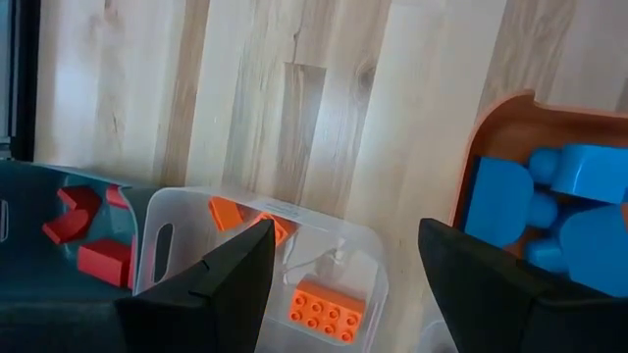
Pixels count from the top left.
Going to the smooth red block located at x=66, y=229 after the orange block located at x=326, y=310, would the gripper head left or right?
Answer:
left
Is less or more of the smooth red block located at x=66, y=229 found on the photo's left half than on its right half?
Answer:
more
